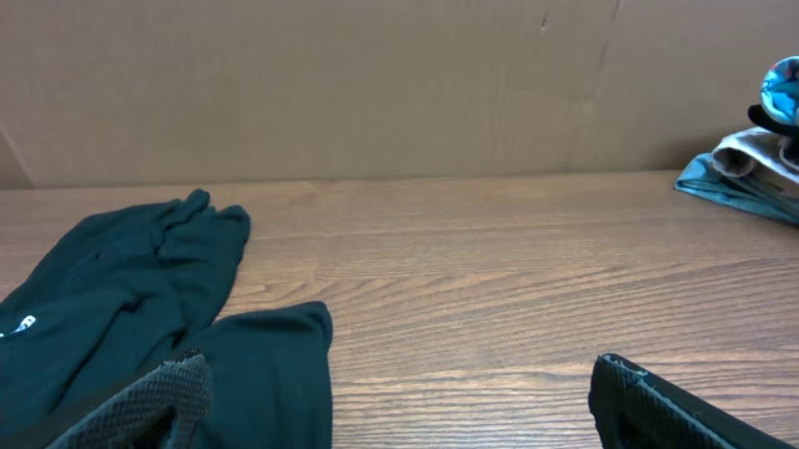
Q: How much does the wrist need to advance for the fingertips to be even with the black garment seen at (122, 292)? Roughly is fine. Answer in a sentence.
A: In the gripper's forward direction, the gap from the tips to the black garment seen at (122, 292) measures 21 centimetres.
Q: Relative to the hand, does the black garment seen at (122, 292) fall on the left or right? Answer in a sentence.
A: Horizontally, the black garment seen at (122, 292) is offset from the gripper to the left.
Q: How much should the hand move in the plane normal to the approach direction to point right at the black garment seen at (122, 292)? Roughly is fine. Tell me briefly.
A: It's 23 centimetres left and 13 centimetres down.
